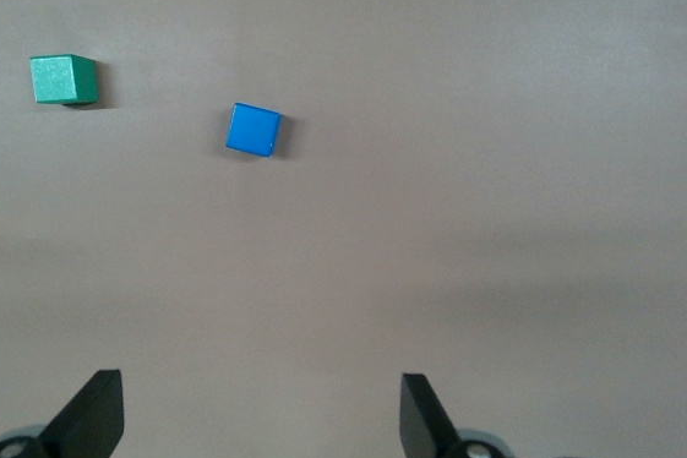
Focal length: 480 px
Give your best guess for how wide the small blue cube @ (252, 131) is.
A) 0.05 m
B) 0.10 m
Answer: A) 0.05 m
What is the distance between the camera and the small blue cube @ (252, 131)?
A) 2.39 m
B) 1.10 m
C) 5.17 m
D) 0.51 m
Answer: D) 0.51 m
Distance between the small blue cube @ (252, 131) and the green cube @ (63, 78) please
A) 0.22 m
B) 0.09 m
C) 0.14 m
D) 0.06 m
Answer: A) 0.22 m
